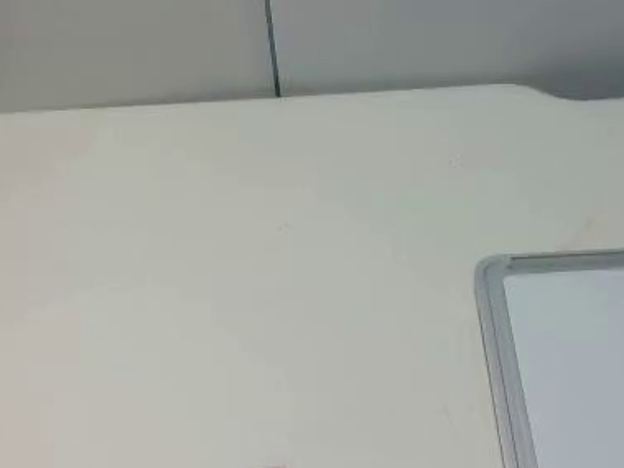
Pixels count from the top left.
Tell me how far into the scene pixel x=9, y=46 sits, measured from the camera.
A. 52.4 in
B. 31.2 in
B. 31.2 in

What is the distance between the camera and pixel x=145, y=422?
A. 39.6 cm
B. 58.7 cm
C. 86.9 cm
B. 58.7 cm

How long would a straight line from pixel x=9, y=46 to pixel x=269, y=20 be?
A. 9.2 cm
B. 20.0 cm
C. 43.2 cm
B. 20.0 cm

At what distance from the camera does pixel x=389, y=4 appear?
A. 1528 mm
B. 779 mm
B. 779 mm

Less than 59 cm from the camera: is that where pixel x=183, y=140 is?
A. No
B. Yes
A. No

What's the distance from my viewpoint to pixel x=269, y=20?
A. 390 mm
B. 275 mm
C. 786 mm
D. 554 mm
C. 786 mm

